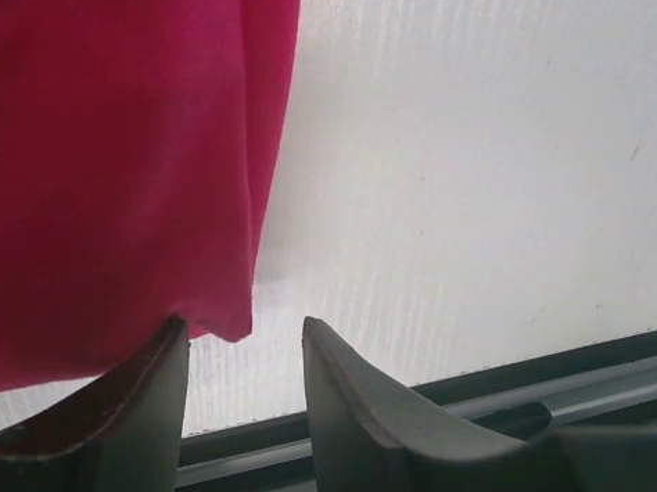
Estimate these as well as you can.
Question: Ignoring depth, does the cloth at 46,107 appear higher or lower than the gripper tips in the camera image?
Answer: In the camera image, the cloth at 46,107 appears higher than the gripper tips.

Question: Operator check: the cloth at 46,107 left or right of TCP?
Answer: Left!

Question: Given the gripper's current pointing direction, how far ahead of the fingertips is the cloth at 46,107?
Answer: 1.4 centimetres along the approach axis.

